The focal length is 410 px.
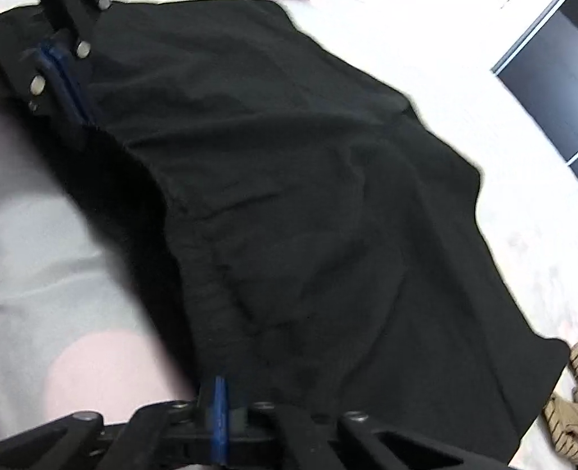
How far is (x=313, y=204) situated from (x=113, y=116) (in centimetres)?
14.3

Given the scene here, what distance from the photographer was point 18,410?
13.5 cm

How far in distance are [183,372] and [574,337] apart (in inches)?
21.03

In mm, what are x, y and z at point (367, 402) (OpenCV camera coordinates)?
(46, 91, 220)

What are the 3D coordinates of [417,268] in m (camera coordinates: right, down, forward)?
(0.099, 0.023, 0.311)

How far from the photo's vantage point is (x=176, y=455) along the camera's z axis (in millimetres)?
80

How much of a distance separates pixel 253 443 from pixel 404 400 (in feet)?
0.583

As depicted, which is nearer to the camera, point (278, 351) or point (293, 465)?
point (293, 465)

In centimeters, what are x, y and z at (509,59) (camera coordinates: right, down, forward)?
(136.6, -108.2, 214.5)

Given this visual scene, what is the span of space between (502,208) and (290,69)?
34.7cm

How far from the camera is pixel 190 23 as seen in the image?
14.20 inches

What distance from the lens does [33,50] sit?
0.154 m

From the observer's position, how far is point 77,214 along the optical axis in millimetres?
198

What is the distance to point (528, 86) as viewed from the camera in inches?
83.10

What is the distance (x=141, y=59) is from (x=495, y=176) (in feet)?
1.751

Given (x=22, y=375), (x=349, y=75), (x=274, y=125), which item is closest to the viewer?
(x=22, y=375)

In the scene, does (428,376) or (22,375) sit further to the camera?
(428,376)

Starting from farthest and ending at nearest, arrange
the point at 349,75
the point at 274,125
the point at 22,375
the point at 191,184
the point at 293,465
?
1. the point at 349,75
2. the point at 274,125
3. the point at 191,184
4. the point at 22,375
5. the point at 293,465

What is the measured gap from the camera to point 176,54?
1.033ft

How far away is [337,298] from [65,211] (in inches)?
6.32

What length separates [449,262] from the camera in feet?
1.059

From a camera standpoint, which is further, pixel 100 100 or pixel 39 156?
pixel 100 100

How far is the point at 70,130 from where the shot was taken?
0.627ft
